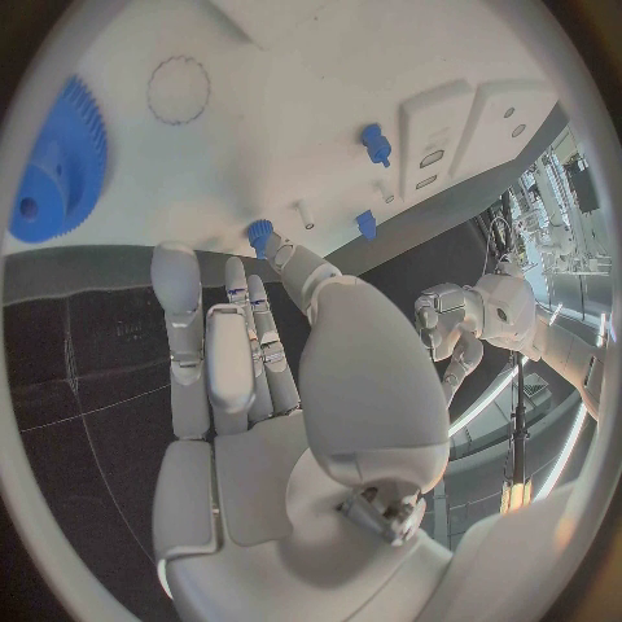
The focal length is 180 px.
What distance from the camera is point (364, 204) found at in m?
0.166

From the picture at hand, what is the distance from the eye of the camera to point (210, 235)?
0.384ft

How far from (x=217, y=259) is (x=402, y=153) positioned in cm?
17.8

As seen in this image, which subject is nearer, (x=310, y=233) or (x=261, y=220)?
(x=261, y=220)

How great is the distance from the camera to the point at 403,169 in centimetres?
11.5

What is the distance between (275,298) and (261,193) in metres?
0.749

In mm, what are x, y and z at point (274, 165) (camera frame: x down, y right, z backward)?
(-67, -18, -86)

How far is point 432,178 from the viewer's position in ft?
0.422

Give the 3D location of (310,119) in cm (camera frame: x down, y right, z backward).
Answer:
(-7.5, 0.3, -6.6)

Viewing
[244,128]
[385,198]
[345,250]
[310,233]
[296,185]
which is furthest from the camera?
[345,250]

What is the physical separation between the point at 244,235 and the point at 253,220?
17 millimetres

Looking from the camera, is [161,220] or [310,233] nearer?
[161,220]

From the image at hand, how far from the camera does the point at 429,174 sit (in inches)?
4.80

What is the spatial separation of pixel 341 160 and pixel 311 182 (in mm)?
24

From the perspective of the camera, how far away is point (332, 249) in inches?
10.58

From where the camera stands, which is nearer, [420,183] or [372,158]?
[372,158]

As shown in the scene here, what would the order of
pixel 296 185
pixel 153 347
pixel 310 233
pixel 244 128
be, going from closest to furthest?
pixel 244 128 → pixel 296 185 → pixel 310 233 → pixel 153 347

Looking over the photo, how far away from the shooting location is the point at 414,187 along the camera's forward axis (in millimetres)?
140

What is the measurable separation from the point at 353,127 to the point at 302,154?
32 millimetres

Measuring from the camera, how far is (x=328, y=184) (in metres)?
0.120

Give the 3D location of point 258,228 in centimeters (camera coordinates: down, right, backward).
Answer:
(-5.1, -3.6, -12.7)

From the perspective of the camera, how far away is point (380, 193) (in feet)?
0.508

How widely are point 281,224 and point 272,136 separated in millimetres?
81
